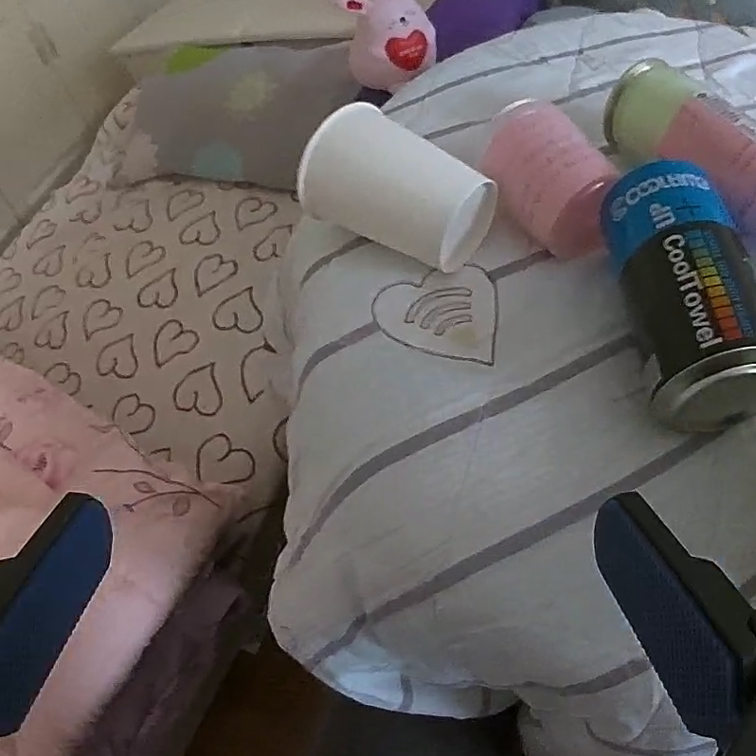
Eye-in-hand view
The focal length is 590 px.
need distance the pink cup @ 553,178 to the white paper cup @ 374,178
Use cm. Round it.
9 centimetres.
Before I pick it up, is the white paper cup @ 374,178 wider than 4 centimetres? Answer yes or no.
Yes.
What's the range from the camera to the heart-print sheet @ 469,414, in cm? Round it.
25 centimetres.
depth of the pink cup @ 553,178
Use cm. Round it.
26 centimetres.
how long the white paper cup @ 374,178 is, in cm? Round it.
10 centimetres.
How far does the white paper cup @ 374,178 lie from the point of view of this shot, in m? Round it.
0.28 metres.
